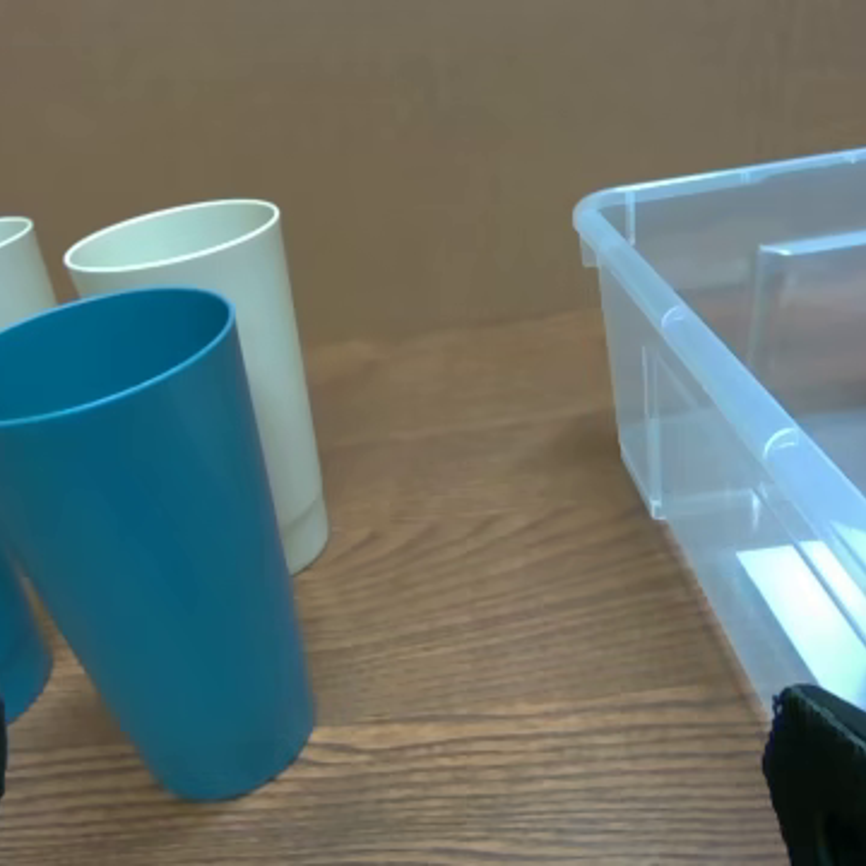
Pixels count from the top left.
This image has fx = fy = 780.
The container @ (x=778, y=265): still ahead of the fingertips after they advance 7.1 inches in the direction they face? Yes or no?

yes

Give the lateral move that would center the gripper on the container @ (x=778, y=265).

Maybe 7.5 inches to the right.

